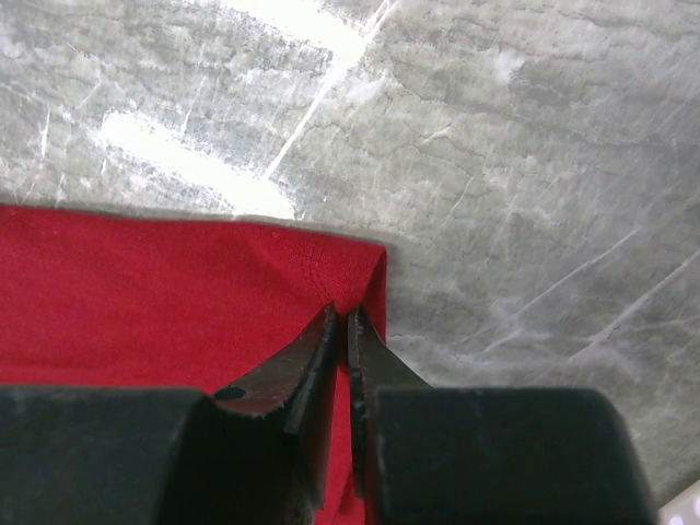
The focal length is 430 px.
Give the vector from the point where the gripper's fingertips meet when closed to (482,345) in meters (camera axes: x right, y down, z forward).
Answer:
(0.049, 0.011, 0.000)

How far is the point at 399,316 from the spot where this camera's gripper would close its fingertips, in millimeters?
20

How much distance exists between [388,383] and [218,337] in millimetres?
105

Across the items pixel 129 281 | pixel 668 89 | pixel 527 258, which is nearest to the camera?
pixel 668 89

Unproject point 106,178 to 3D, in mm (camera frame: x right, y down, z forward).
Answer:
(-92, -30, 156)

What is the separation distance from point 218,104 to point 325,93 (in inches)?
1.41

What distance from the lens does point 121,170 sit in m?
0.153

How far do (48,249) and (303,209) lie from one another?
0.348 feet

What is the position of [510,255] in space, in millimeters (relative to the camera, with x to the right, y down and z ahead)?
(48, -2, 135)

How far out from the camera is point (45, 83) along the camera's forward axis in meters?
0.147

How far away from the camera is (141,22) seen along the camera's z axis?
13.2cm

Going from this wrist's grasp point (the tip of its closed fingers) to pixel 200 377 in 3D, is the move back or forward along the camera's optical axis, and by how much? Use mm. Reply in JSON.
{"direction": "forward", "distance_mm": 30}

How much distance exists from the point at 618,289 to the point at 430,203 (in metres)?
0.064

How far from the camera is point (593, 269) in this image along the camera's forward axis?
0.131m

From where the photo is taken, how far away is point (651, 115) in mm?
113

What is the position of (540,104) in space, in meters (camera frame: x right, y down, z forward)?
(0.050, -0.043, 0.117)

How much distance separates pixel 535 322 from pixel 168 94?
141 mm

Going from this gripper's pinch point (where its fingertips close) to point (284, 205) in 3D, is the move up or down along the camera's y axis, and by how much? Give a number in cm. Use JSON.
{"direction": "up", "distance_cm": 3.7}

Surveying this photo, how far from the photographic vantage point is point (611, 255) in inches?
5.07

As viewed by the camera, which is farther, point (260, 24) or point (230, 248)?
point (230, 248)

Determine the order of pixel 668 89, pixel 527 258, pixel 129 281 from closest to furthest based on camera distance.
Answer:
pixel 668 89
pixel 527 258
pixel 129 281

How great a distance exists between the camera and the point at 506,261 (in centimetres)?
13.6

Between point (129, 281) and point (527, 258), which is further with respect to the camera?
point (129, 281)

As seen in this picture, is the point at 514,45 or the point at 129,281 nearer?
the point at 514,45

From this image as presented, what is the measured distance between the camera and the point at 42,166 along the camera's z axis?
16.0 cm

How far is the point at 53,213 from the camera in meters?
0.163

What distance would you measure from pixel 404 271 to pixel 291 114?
0.204 ft
